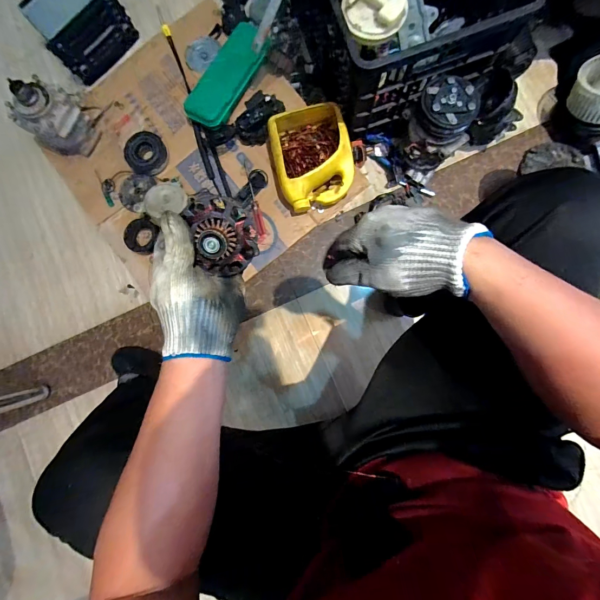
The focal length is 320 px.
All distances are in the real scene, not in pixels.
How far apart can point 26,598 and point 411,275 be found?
47.44 inches

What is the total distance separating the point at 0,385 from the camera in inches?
32.69

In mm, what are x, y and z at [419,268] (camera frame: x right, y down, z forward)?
(94, -25, 252)

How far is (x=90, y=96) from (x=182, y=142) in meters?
0.31

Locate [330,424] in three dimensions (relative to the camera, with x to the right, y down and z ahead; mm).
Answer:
(42, 175, 451)

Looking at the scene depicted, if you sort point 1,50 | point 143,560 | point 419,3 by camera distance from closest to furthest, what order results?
point 143,560 < point 419,3 < point 1,50

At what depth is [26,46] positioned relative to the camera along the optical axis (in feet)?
3.20

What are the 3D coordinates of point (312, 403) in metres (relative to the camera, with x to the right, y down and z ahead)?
(0.031, 0.255, 0.790)

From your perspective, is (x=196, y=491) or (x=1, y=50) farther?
(x=1, y=50)

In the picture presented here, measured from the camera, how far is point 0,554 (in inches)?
31.93

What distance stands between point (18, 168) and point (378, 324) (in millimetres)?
1075

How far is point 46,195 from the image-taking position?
897mm

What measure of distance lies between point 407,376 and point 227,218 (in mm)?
309

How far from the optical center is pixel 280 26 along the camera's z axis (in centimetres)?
83.6

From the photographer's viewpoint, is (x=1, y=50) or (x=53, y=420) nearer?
(x=53, y=420)

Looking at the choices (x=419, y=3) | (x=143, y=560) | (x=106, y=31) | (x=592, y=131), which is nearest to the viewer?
(x=143, y=560)

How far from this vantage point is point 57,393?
84.5cm

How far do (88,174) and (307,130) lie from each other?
606 millimetres

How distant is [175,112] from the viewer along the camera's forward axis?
0.87 metres

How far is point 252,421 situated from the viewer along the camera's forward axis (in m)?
0.81

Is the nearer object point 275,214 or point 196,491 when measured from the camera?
point 196,491

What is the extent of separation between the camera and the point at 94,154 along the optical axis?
892mm

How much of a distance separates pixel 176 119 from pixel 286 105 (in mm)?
301
